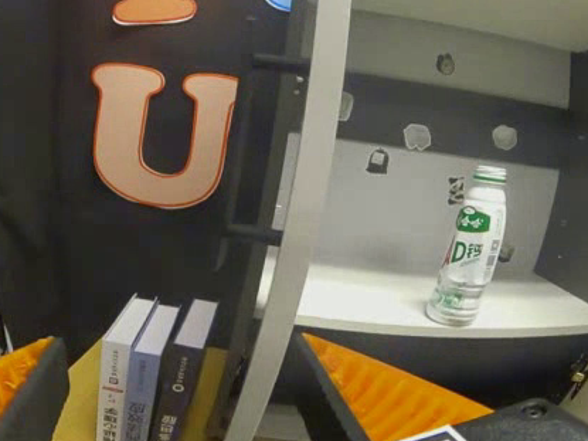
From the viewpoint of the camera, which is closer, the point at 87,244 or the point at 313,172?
the point at 313,172

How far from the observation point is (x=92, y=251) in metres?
0.923

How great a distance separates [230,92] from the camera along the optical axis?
2.738ft

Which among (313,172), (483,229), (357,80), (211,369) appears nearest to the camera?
(313,172)

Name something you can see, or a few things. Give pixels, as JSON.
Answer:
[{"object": "water bottle", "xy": [469, 246]}]

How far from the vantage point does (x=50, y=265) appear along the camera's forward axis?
0.925 metres

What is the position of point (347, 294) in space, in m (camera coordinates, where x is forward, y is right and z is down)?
(0.573, 0.071, 0.108)

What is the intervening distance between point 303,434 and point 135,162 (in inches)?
25.95

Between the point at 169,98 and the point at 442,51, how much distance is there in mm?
528

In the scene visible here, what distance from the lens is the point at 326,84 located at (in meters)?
0.188

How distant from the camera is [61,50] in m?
0.803

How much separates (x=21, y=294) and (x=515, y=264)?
1026mm

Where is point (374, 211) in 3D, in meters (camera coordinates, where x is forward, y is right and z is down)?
(0.762, 0.137, -0.012)

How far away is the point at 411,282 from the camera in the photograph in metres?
0.662

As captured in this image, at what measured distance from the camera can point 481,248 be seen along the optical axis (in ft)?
1.561

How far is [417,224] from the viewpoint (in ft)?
2.525

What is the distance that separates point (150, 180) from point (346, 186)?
39.6 centimetres
